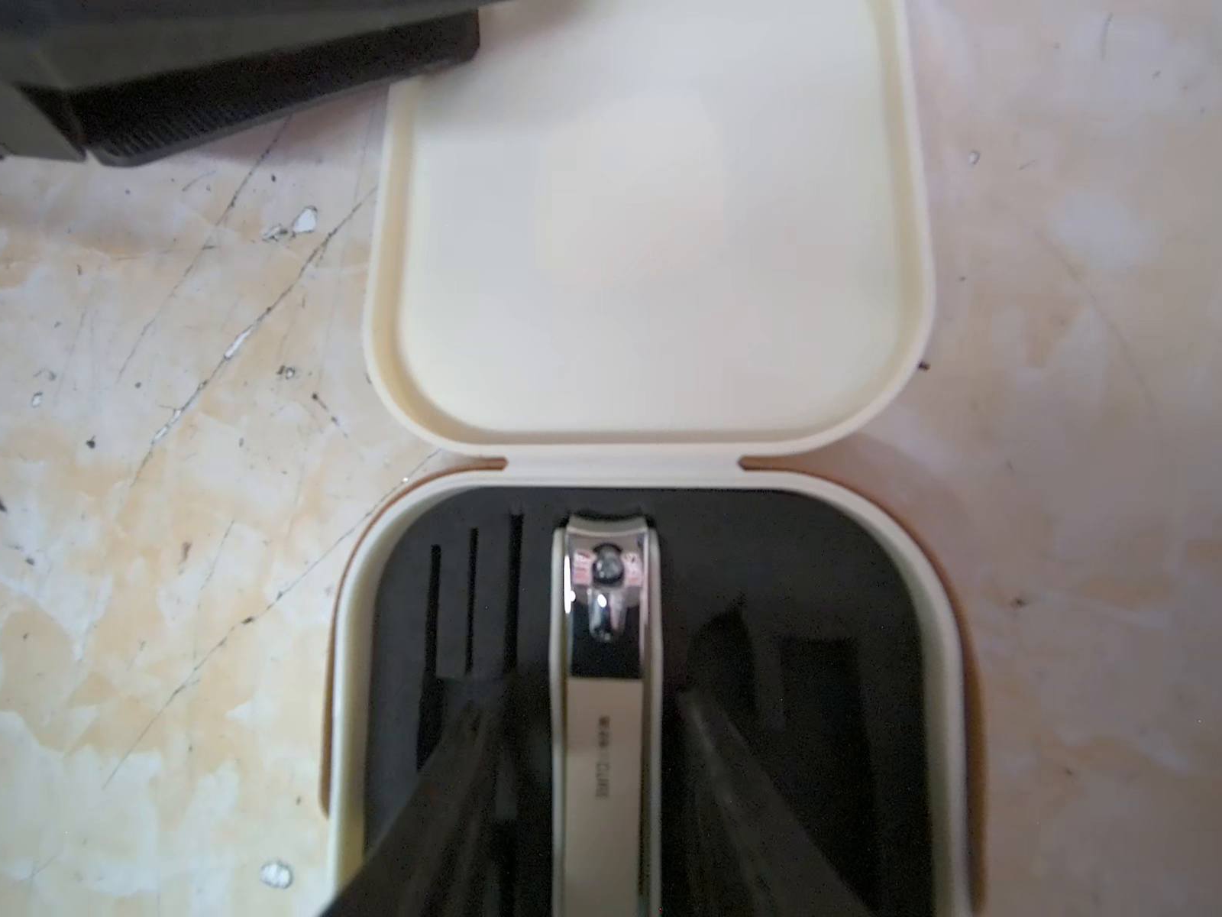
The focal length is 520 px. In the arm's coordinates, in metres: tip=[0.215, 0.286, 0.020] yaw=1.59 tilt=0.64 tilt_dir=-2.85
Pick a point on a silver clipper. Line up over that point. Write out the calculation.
Silver clipper: at (608, 619)
Going straight down, the gripper lands at: (580, 746)
Offset right in the picture ≈ 0.005 m
Offset up in the picture ≈ 0.022 m
Picture right, in the arm's axes = (cos(yaw), sin(yaw)) = (cos(1.59), sin(1.59)) = (-0.019, 1.000)
Picture up, in the arm's axes = (-sin(yaw), cos(yaw)) = (-1.000, -0.019)
Move = offset right * picture right + offset up * picture up = 0.005 * (-0.019, 1.000) + 0.022 * (-1.000, -0.019) = (-0.022, 0.005) m
Goal = tip + move = (0.215, 0.286) + (-0.022, 0.005) = (0.193, 0.291) m
Distance to move = sqrt((-0.022)^2 + 0.005^2) = 0.023 m
Lined up before the move (within 0.02 m)? 0.023 >= 0.02, so no
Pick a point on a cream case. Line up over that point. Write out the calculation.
Cream case: at (943, 676)
Going straight down, the gripper lands at: (580, 746)
Offset right in the picture ≈ 0.067 m
Offset up in the picture ≈ 0.012 m
Picture right, in the arm's axes = (cos(yaw), sin(yaw)) = (cos(1.59), sin(1.59)) = (-0.019, 1.000)
Picture up, in the arm's axes = (-sin(yaw), cos(yaw)) = (-1.000, -0.019)
Move = offset right * picture right + offset up * picture up = 0.067 * (-0.019, 1.000) + 0.012 * (-1.000, -0.019) = (-0.013, 0.067) m
Goal = tip + move = (0.215, 0.286) + (-0.013, 0.067) = (0.202, 0.353) m
Distance to move = sqrt((-0.013)^2 + 0.067^2) = 0.068 m
Lined up before the move (within 0.02 m)? 0.068 >= 0.02, so no
